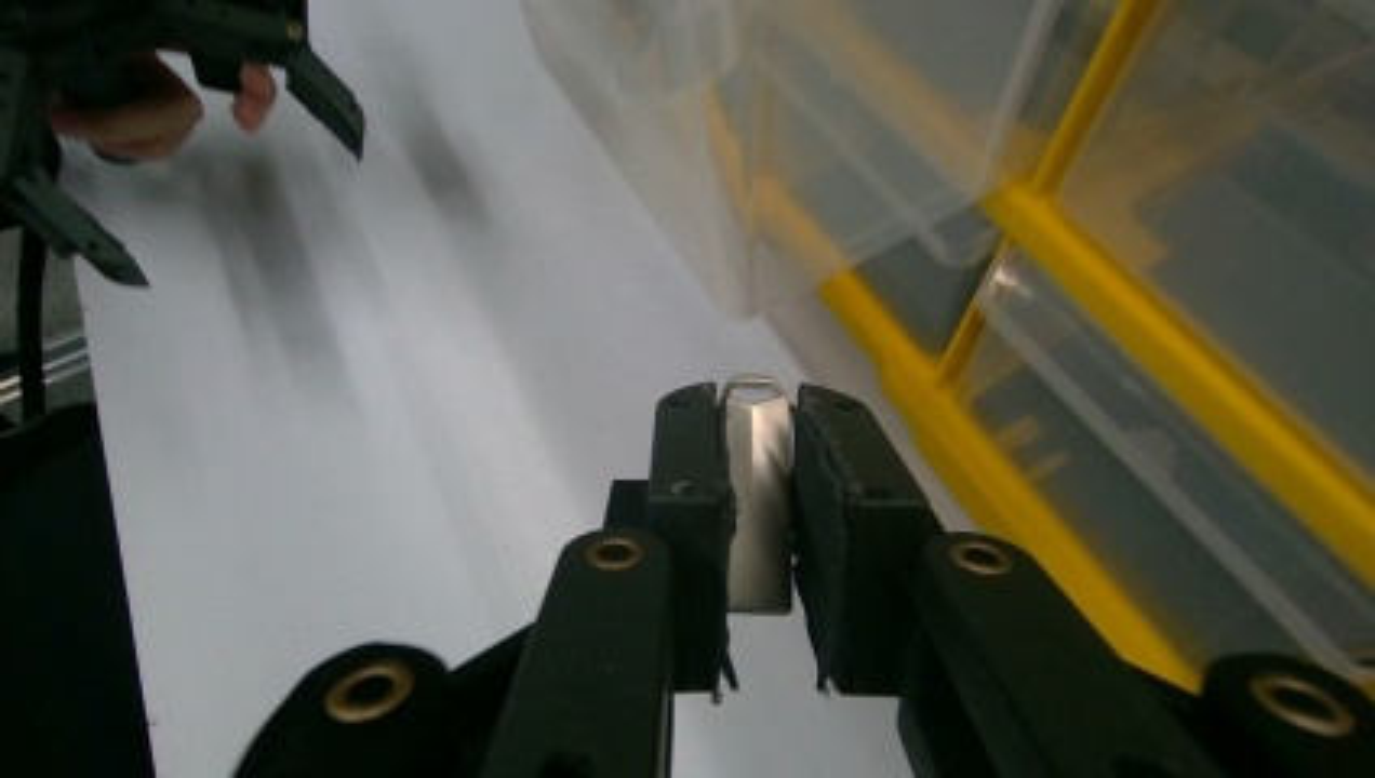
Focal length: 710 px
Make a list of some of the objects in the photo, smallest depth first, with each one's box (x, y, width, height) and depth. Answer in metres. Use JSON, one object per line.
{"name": "clear plastic bin", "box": [1060, 0, 315, 483], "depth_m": 0.136}
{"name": "yellow storage rack", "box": [820, 0, 555, 687], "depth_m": 0.141}
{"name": "clear plastic bin", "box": [960, 256, 415, 428], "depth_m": 0.180}

